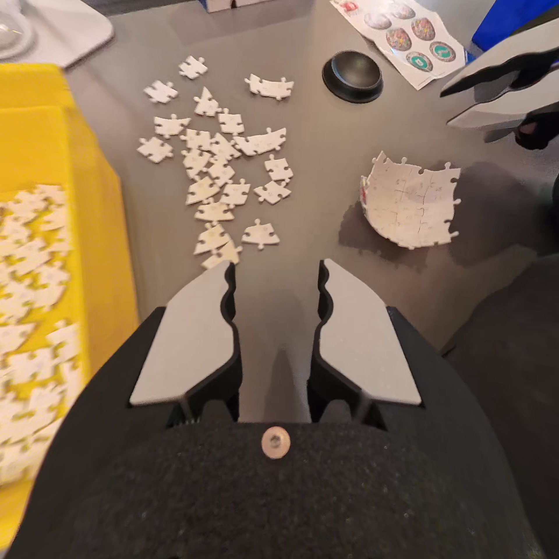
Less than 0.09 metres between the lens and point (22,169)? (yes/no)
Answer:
No
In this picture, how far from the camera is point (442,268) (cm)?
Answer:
About 27.7 centimetres
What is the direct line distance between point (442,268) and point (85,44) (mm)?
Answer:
About 516 millimetres
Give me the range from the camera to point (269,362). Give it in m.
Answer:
About 0.226 metres
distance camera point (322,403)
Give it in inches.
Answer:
About 8.7 inches
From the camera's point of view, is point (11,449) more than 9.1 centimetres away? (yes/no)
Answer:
Yes
